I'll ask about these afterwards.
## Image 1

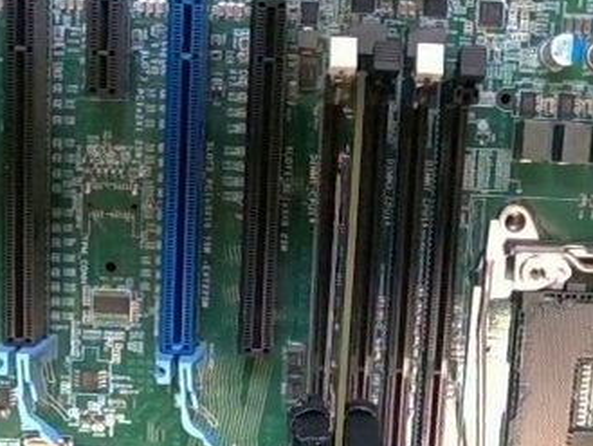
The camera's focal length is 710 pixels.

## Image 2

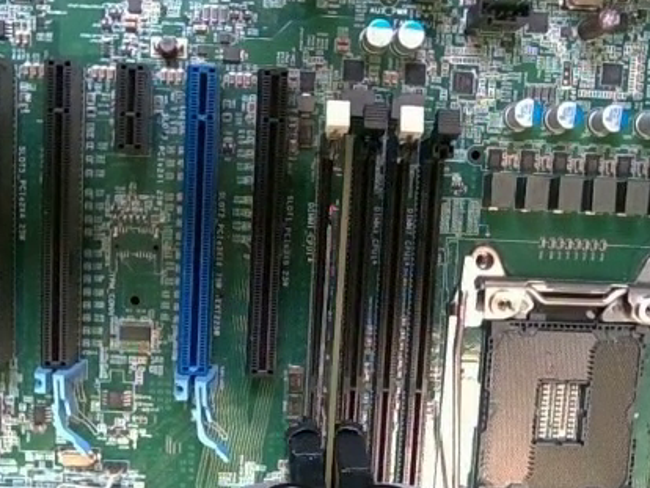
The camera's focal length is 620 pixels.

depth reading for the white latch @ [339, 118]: 17 cm
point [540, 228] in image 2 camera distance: 20 cm
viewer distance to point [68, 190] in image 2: 17 cm
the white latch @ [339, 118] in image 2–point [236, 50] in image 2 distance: 4 cm
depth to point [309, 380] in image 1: 19 cm
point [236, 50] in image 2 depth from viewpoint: 19 cm
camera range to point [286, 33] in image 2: 19 cm
